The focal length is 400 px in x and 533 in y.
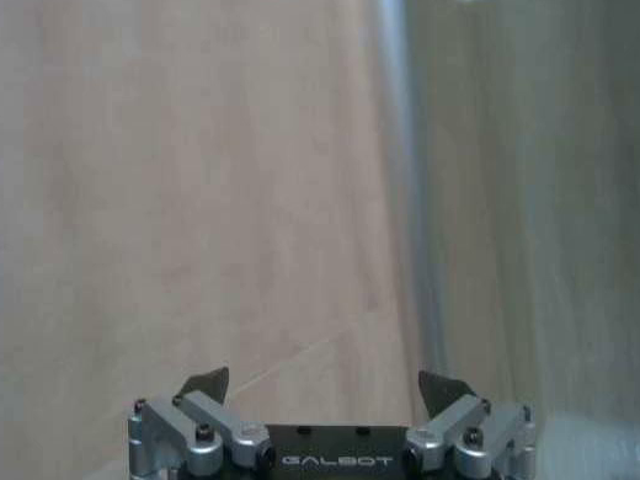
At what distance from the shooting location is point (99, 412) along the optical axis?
24.8 centimetres

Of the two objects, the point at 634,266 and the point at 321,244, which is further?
the point at 634,266

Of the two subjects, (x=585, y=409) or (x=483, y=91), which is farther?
(x=483, y=91)

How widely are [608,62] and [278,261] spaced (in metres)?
0.411

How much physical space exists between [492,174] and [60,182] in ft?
1.599

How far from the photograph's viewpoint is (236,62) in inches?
13.11

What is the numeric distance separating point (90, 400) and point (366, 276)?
0.298 metres

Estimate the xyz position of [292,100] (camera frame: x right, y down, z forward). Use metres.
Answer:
(-0.027, -0.099, 0.380)

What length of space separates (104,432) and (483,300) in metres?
0.463

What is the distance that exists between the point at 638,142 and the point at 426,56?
9.95 inches

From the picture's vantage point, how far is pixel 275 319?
360 mm

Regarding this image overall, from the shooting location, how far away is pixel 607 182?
474 mm

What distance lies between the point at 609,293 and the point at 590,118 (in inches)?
6.06

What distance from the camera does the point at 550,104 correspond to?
49.4 cm

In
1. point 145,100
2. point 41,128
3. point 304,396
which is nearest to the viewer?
point 41,128

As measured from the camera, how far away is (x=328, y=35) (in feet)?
1.374

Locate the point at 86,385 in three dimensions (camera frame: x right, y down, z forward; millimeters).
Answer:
(-147, 69, 243)

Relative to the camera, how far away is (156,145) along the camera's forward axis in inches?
11.01

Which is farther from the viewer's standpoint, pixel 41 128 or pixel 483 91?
pixel 483 91

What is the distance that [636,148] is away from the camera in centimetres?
46.0

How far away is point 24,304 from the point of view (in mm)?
219

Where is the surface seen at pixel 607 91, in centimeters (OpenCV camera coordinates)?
(32.5, -12.6, 46.6)

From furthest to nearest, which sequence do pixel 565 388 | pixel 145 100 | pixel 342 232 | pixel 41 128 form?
pixel 565 388 → pixel 342 232 → pixel 145 100 → pixel 41 128
